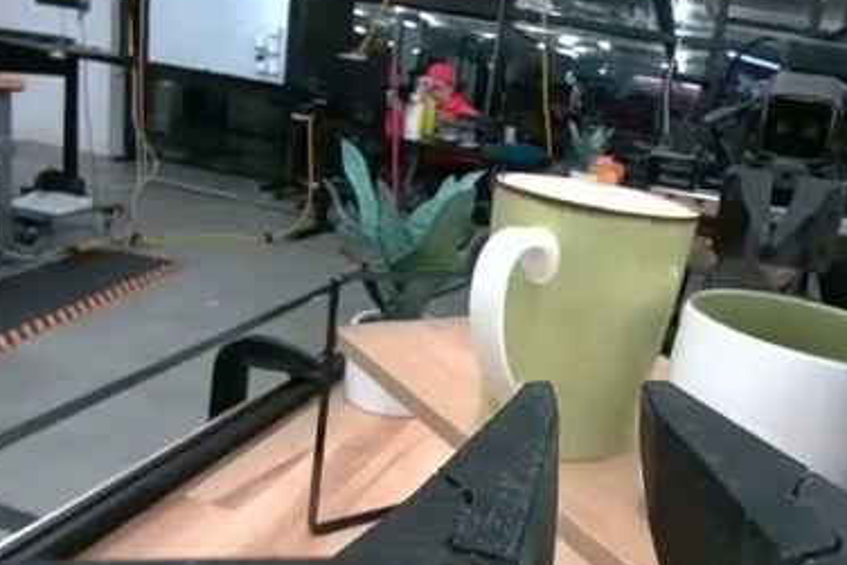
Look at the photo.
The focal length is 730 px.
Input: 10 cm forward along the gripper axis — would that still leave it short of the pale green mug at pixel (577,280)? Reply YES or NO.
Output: YES.
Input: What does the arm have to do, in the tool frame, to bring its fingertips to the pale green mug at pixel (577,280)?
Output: 0.9 cm right, 4.8 cm down and 19.6 cm forward.
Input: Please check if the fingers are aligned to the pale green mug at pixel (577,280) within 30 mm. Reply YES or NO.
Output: NO.
